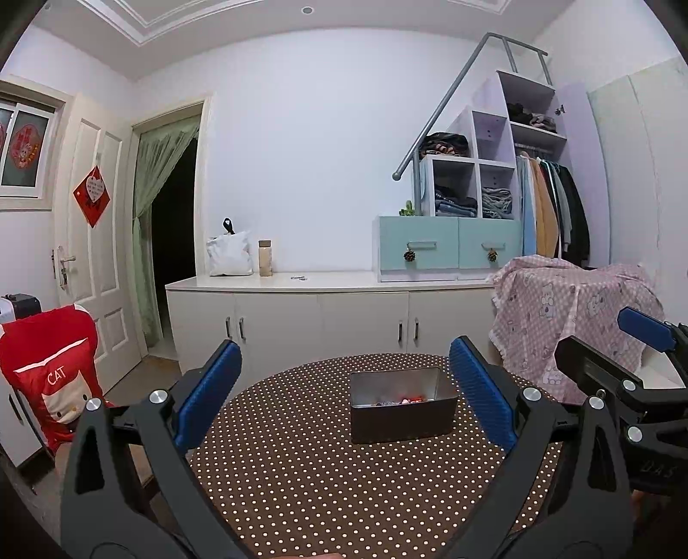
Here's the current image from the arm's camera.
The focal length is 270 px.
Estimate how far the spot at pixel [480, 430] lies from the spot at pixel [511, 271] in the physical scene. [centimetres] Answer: about 93 centimetres
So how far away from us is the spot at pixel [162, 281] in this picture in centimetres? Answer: about 197 centimetres
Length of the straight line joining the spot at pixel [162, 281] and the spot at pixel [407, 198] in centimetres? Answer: about 211 centimetres
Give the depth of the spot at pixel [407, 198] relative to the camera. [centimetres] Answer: about 143 centimetres
